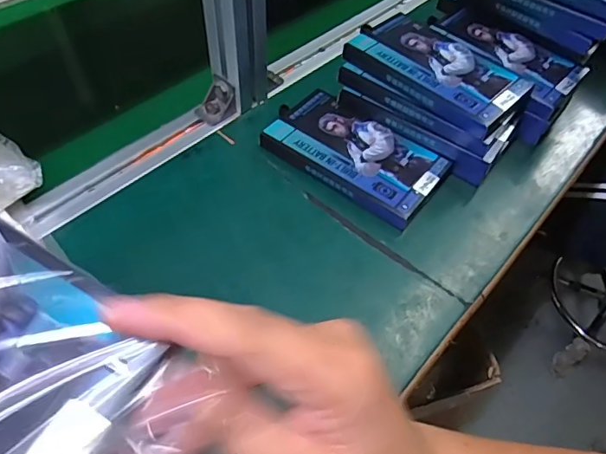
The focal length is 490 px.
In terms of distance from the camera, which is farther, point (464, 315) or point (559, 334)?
point (559, 334)

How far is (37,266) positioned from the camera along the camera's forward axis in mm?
175

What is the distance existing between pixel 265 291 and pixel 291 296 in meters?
0.021

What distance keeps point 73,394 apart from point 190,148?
1.160 ft

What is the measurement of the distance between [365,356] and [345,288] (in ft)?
0.695

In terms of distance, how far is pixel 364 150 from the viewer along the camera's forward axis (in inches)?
18.33

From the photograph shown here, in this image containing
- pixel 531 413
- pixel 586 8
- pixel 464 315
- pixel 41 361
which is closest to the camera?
pixel 41 361

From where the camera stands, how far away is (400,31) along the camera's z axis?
501 millimetres

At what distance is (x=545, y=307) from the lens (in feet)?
3.883

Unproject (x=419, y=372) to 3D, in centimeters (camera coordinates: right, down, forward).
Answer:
(8.5, 10.6, 34.6)

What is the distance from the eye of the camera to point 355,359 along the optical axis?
0.167 meters

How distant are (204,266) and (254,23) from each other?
0.743 ft

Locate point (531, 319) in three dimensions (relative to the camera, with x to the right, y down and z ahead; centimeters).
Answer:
(58.2, 23.5, 119.9)

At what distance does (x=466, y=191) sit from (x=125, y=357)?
386 mm

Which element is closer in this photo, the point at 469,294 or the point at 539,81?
the point at 469,294

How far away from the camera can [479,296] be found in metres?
0.390

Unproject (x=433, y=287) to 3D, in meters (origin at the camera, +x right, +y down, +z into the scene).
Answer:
(0.108, 0.050, 0.395)

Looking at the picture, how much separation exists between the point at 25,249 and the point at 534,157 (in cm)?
48.3

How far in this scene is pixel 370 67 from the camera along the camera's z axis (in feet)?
1.555

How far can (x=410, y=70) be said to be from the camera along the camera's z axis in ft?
1.512

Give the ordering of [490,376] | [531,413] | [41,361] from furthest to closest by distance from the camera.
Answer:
[531,413] > [490,376] > [41,361]

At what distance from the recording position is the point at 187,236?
41.3 centimetres

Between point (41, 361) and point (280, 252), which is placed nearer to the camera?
point (41, 361)
